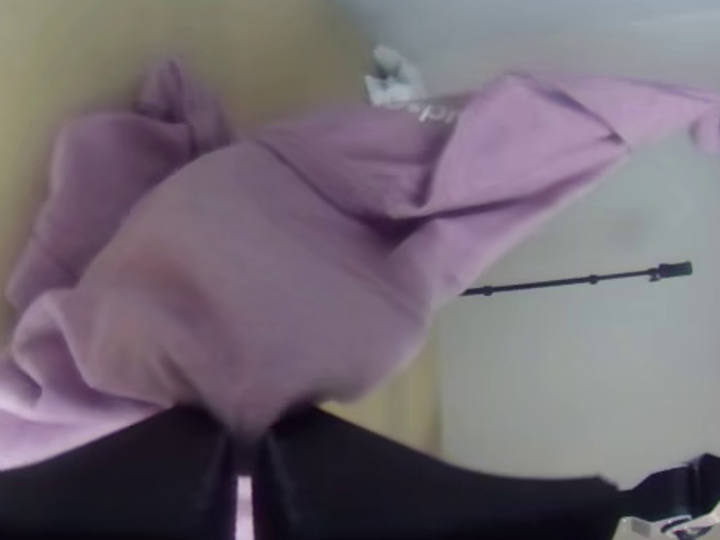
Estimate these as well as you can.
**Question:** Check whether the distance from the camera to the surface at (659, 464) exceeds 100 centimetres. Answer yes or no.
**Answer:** yes

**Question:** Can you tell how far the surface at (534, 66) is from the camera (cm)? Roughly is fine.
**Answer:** 127 centimetres

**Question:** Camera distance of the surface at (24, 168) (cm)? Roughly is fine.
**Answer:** 21 centimetres

